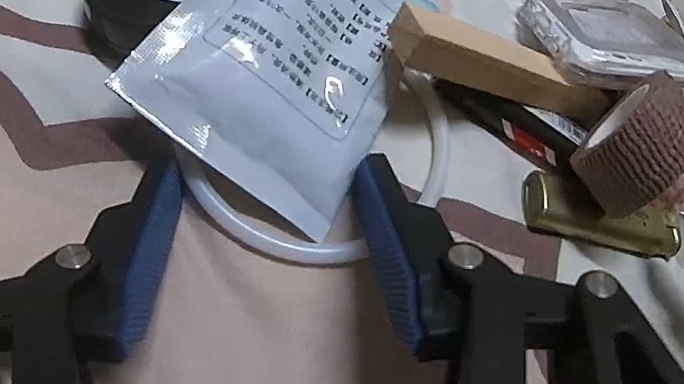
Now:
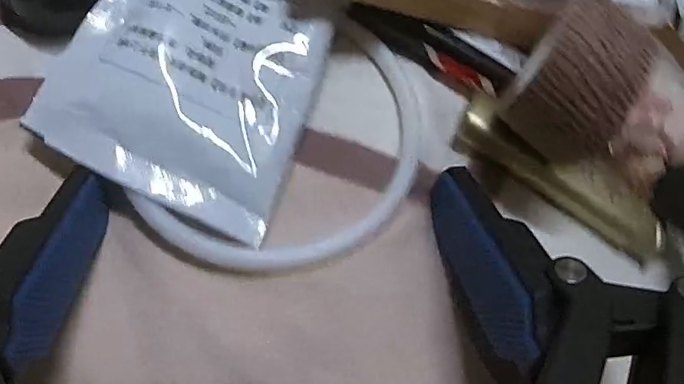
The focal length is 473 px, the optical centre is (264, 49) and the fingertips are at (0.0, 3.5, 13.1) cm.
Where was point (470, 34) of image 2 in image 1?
[539, 110]
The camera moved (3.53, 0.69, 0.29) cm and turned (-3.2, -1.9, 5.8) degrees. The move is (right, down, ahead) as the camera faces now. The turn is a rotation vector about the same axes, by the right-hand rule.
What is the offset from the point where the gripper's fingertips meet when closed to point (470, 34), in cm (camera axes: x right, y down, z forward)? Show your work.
Match in image 1: (539, 110)
Lens distortion: too large to triangulate
Depth by eye ≈ 13.0 cm
Right of the camera ≈ 6.1 cm
Down from the camera ≈ -0.4 cm
From the fingertips = (right, down, depth) - fingertips = (6.1, -0.4, 13.0) - (0.0, 3.5, 13.1) = (6.1, -3.9, -0.1) cm
Is that point where the fingertips would close? no
